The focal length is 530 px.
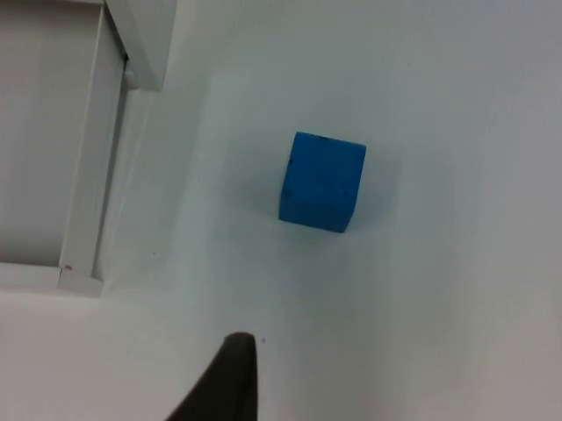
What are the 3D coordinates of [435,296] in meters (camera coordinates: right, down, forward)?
(0.111, 0.051, 0.384)

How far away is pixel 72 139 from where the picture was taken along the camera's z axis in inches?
16.41

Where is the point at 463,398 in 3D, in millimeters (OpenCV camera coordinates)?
(122, 116, 361)

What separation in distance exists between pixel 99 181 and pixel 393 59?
25.9 centimetres

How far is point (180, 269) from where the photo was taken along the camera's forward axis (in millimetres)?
384

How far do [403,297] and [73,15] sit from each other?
0.317m

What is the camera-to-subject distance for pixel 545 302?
1.265ft

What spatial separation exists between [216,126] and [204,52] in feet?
0.237

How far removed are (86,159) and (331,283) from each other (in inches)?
7.32

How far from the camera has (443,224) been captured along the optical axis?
0.403 m

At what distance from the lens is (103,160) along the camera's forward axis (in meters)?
0.379

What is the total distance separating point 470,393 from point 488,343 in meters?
0.037

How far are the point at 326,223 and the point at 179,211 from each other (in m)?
0.110

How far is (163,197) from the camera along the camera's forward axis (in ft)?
1.322

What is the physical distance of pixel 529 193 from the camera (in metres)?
0.415

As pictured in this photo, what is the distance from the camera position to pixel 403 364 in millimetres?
367

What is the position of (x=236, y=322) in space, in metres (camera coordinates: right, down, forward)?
(-0.030, 0.067, 0.373)

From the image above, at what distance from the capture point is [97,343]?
0.365 meters
